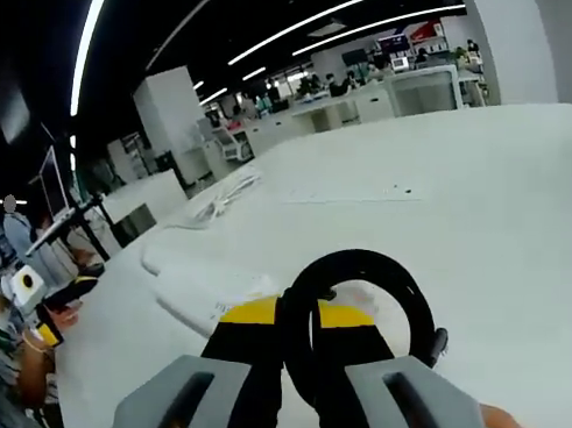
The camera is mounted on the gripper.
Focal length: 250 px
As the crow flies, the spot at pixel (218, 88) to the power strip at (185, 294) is 18.4 ft.
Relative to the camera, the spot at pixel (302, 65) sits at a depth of 15.8 ft.
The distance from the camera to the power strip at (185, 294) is 1.0 ft.
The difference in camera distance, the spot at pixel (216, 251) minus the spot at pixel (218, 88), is -14.7 ft.
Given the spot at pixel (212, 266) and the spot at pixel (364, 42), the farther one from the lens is the spot at pixel (364, 42).
